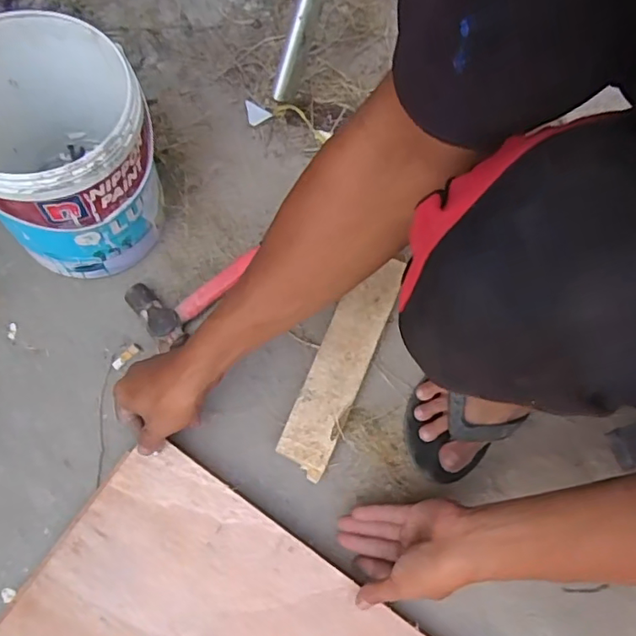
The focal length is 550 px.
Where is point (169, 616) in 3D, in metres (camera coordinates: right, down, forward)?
(-0.144, 0.288, 0.504)

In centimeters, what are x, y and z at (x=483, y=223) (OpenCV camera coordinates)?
(6.5, -3.7, 22.0)

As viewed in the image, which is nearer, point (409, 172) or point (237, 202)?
point (409, 172)

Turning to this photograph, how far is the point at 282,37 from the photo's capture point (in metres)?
0.711

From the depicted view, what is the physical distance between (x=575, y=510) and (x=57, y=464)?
0.485m

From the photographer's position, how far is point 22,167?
0.613 meters

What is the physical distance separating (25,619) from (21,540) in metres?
0.075

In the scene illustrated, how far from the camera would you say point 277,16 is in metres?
0.726

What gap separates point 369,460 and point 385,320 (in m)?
0.152

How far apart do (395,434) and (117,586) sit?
31.9cm

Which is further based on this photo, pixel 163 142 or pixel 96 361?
pixel 163 142

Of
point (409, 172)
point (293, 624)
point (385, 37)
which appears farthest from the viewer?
point (385, 37)

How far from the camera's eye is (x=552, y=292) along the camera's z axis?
0.203 meters

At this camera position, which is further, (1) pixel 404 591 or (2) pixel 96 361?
(2) pixel 96 361

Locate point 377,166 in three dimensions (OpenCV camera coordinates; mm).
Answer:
(37, -94, 351)

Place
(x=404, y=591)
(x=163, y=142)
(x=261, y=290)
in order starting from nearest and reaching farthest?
(x=261, y=290), (x=404, y=591), (x=163, y=142)

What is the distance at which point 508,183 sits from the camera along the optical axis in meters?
0.222

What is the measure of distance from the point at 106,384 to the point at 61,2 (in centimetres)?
48.5

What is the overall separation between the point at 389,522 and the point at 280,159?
0.434 metres

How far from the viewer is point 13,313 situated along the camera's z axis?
0.579 meters

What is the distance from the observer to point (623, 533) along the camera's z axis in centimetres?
34.4

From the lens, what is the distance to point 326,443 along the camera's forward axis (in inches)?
21.86

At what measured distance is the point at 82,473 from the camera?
0.555 m
